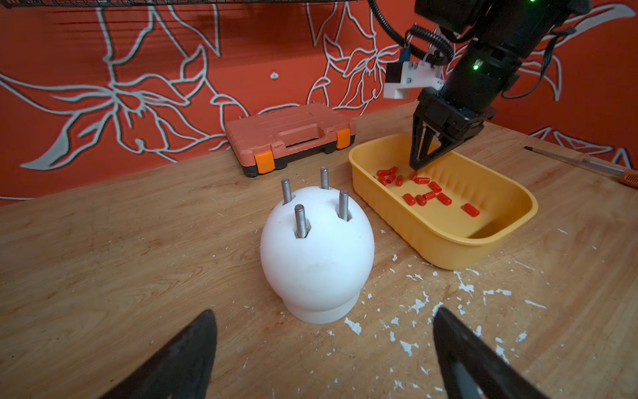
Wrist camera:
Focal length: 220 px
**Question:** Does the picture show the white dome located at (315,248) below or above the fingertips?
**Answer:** Above.

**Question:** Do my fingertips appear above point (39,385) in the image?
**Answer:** Yes.

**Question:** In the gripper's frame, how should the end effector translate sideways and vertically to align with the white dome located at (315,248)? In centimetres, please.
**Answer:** Left: 0.6 centimetres, down: 3.1 centimetres.

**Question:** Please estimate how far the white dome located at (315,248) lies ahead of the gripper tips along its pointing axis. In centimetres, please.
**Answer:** About 8.1 centimetres.

